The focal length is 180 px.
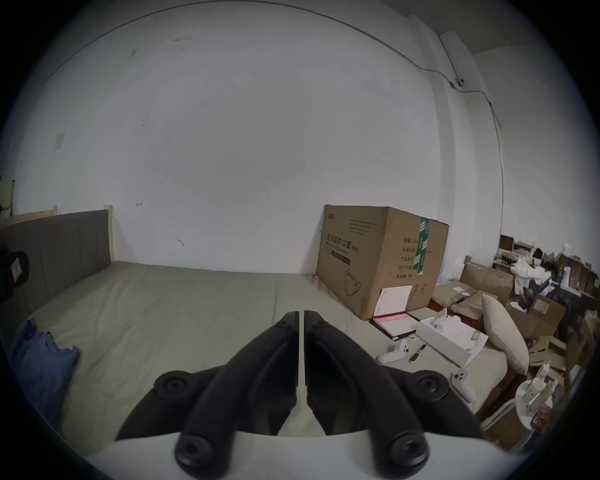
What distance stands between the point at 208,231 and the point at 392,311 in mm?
1108

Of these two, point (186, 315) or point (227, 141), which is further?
point (227, 141)

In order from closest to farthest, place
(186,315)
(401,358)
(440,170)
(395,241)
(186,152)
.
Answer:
(401,358)
(186,315)
(395,241)
(186,152)
(440,170)

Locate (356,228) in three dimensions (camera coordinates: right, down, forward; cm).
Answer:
(27.5, -5.8, 83.4)

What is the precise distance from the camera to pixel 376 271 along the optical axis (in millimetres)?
670

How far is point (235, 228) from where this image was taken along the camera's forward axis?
1046 mm

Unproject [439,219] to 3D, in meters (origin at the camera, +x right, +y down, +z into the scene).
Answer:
(1.563, -0.229, 1.582)

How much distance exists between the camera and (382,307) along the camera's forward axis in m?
0.708

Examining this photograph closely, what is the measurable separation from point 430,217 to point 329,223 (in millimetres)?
1270

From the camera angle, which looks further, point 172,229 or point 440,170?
point 440,170

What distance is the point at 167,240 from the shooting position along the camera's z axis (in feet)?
3.026

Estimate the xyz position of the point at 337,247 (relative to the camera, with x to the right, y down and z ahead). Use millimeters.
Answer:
(216, 44, 997)

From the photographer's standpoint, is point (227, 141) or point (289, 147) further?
point (289, 147)

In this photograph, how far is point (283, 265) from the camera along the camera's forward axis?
117.9cm

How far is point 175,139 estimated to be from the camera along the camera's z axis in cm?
82.1

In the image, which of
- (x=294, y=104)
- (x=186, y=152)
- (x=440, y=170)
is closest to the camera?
(x=186, y=152)

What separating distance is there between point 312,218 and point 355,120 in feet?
2.807

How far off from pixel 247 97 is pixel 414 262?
1.384m

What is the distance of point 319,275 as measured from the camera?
1.199 meters

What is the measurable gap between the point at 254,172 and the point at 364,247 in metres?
0.771

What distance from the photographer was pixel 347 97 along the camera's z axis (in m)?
1.079

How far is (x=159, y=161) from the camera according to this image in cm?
81.8

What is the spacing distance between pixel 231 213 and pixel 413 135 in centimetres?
179.8
